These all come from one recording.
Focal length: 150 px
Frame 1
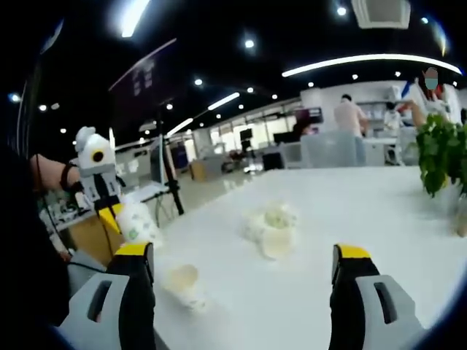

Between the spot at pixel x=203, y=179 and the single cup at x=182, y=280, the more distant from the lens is the spot at pixel x=203, y=179.
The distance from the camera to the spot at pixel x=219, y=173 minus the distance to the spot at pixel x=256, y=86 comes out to 1.3 m.
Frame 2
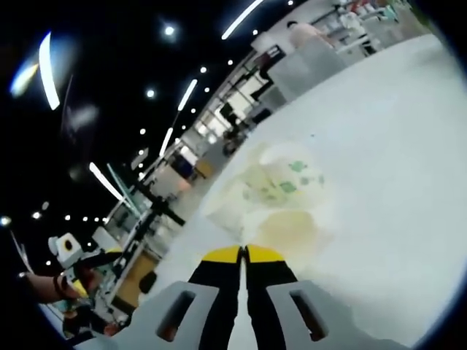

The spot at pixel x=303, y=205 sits 0.2 m from the camera.
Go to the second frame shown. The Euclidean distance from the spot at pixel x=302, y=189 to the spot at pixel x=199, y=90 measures 5.3 m.
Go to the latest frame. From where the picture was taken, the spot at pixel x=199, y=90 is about 4.4 m away.
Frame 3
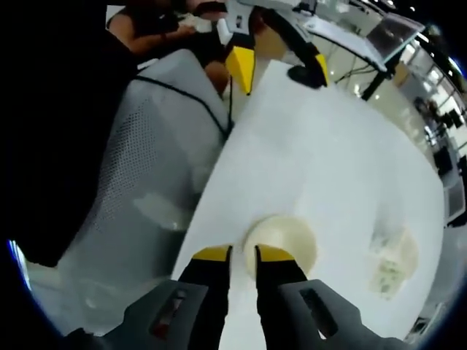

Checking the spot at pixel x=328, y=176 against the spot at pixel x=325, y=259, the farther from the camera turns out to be the spot at pixel x=328, y=176.
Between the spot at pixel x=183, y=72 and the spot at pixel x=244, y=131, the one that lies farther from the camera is the spot at pixel x=244, y=131.
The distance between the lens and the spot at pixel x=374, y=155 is 0.3 m.
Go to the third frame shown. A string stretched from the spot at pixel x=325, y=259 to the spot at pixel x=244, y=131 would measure 0.3 m.
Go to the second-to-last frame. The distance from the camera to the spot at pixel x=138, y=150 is 4.5 m.
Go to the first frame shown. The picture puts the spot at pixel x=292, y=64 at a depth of 3.0 m.
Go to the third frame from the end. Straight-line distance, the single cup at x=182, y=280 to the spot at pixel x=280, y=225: 0.3 m.
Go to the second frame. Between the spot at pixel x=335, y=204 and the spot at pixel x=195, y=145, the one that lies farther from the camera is the spot at pixel x=195, y=145.
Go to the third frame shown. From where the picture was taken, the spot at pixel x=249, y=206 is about 0.2 m away.
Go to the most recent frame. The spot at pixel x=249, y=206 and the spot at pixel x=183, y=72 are 0.2 m apart.
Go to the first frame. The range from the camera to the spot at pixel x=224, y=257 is 0.4 m.
